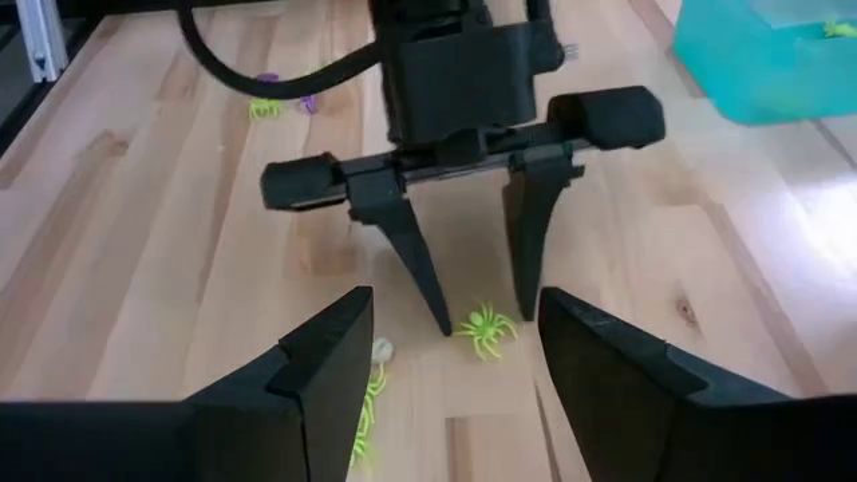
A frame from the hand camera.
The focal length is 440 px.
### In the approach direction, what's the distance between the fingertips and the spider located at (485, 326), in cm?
That'd be 9.7 cm.

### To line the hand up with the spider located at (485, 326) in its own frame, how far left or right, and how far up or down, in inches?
It's 0.8 in to the right and 2.5 in down in the gripper's frame.

